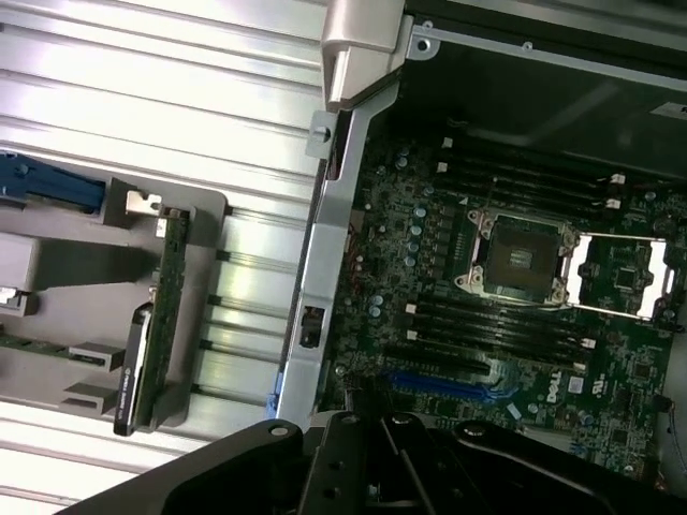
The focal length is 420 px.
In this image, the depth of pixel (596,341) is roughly 35.4 centimetres.
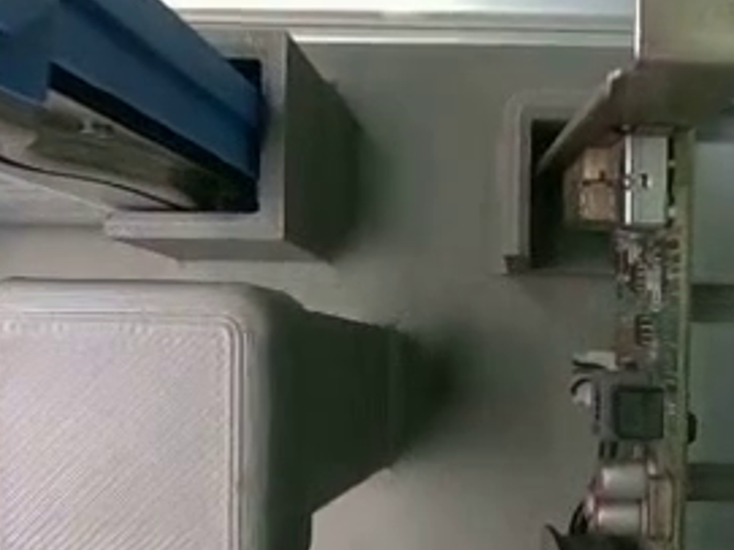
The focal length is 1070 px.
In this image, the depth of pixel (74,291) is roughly 9.9 centimetres.
